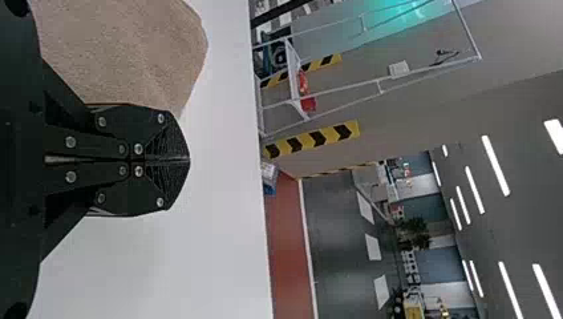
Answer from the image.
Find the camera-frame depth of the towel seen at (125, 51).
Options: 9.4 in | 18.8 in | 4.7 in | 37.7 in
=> 9.4 in
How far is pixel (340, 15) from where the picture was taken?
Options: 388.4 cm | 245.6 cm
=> 245.6 cm
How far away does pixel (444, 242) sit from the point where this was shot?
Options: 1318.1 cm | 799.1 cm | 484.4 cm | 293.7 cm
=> 1318.1 cm
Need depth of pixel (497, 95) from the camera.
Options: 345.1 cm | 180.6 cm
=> 180.6 cm
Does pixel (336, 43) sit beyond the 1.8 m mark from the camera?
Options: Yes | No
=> Yes
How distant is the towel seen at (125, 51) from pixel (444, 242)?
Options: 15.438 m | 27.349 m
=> 15.438 m
